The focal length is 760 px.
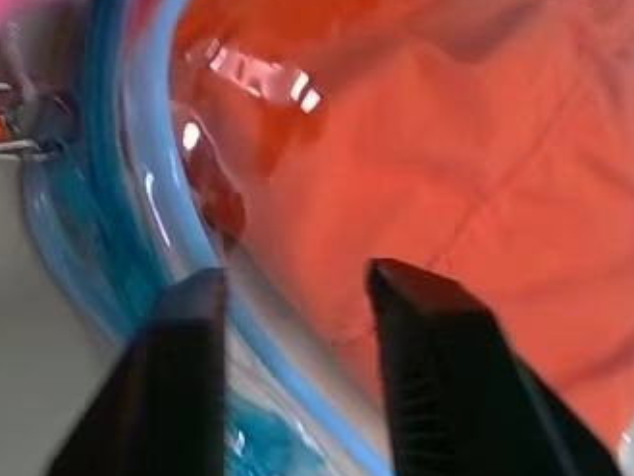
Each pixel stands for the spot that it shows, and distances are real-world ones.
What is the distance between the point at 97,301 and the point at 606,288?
0.13 m

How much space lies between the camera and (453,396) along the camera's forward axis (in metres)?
0.07

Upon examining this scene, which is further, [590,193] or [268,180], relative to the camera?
[590,193]

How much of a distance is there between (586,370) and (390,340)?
0.12 metres

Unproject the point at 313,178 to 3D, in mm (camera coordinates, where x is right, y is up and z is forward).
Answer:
(-1, 11, 142)

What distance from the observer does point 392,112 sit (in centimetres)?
15.6

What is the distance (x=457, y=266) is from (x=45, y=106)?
0.09 m

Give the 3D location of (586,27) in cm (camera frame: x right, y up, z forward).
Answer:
(7.1, 5.6, 20.5)

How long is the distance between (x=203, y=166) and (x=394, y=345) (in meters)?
0.06

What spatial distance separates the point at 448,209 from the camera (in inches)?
6.42

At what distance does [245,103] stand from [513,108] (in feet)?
0.23

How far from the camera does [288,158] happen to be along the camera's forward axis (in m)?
0.14

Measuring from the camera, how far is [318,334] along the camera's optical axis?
14.6 centimetres

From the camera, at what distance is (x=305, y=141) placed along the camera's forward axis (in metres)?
0.14

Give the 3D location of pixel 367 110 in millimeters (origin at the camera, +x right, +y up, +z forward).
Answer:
(10, 25, 152)

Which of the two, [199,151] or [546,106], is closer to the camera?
[199,151]

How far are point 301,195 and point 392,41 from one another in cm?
4.4

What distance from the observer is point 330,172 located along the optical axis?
14.5 centimetres

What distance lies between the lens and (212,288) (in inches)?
3.49

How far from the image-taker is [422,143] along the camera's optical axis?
0.16m
